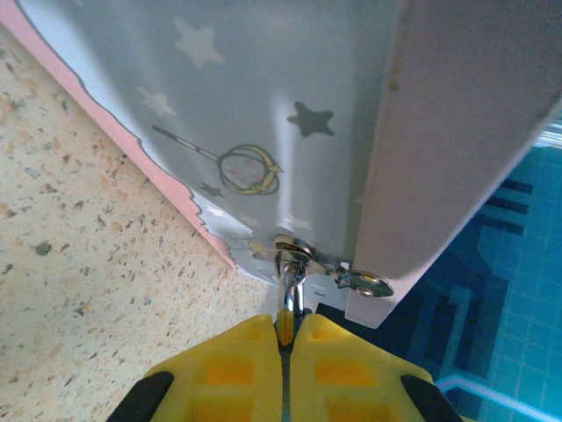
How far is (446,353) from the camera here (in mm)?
588

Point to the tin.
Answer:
(263,106)

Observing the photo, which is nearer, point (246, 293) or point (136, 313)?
point (136, 313)

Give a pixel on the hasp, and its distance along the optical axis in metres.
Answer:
(294, 252), 0.103 metres

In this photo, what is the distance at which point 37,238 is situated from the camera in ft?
0.24

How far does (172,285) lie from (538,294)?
26.95 inches

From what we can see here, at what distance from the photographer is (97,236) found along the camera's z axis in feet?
0.30

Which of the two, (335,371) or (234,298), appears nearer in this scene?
(335,371)

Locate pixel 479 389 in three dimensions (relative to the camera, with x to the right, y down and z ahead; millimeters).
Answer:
(330, 296, 561)

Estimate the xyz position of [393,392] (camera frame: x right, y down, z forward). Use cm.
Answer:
(1.9, 3.1, 5.7)

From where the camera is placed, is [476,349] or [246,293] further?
[476,349]

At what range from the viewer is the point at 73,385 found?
0.324ft

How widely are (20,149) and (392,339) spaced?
25.52 inches

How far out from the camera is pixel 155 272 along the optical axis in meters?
0.12

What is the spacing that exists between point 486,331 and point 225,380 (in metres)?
0.66

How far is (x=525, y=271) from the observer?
0.61 m

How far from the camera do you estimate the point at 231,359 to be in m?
0.07

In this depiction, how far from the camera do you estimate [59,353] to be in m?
0.09

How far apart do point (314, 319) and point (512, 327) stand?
0.66 meters
